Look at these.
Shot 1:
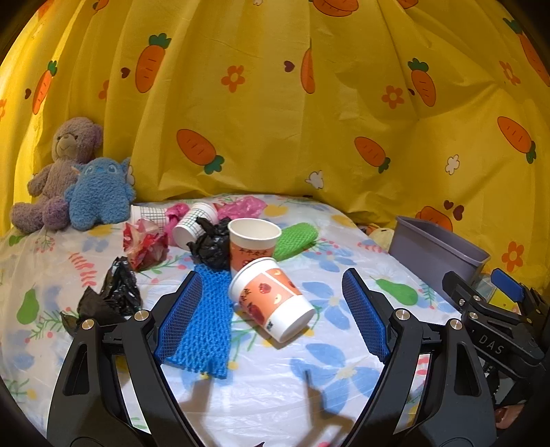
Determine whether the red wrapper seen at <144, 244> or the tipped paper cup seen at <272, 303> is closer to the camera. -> The tipped paper cup
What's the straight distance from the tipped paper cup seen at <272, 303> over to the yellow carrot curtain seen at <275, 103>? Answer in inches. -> 17.9 inches
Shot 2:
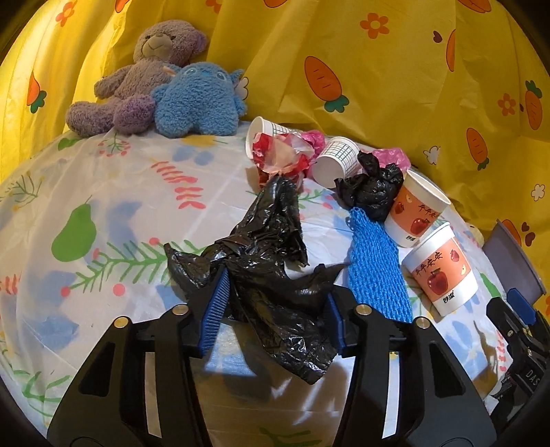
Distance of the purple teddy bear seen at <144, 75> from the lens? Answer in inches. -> 13.2 inches
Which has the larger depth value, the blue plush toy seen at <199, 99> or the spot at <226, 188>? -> The blue plush toy seen at <199, 99>
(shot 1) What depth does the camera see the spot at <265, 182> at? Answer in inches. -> 23.2 inches
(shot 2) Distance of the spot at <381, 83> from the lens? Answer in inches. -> 14.8 inches
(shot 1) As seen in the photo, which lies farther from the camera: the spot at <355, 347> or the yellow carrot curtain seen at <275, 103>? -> The yellow carrot curtain seen at <275, 103>
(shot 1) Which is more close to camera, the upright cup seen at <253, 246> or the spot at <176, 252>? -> The upright cup seen at <253, 246>
